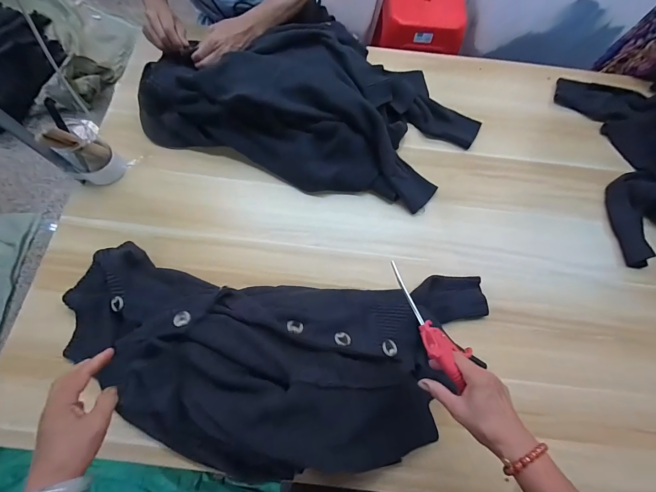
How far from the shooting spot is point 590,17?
3.416 ft

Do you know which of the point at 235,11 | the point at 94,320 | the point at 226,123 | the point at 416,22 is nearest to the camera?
the point at 94,320

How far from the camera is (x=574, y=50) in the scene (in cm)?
112.5

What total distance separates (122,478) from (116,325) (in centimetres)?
84.1

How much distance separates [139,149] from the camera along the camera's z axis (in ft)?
2.258

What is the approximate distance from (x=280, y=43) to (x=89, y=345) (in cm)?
69.9

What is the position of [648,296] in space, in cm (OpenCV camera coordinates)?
(66.4, 10.5, 62.0)

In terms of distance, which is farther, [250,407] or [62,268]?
[62,268]

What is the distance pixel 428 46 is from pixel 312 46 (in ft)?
2.570

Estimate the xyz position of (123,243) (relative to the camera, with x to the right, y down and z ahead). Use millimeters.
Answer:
(-405, -5, 595)

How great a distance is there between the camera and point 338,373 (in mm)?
463

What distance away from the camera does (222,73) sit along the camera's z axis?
1.937 ft

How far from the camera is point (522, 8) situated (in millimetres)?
1053

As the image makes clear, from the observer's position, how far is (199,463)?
0.492 m

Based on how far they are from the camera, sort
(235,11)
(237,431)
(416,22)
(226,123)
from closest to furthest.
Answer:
1. (237,431)
2. (226,123)
3. (235,11)
4. (416,22)

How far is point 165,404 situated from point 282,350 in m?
0.198

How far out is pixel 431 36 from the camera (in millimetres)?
1160

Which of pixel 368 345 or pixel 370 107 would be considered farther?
pixel 370 107

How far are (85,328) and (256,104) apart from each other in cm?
52.7

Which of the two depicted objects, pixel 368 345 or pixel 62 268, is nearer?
pixel 368 345

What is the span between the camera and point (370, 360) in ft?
1.602

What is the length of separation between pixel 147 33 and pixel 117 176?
1.080 feet

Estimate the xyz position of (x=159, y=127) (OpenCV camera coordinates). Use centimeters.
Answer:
(-37.4, -26.3, 66.6)
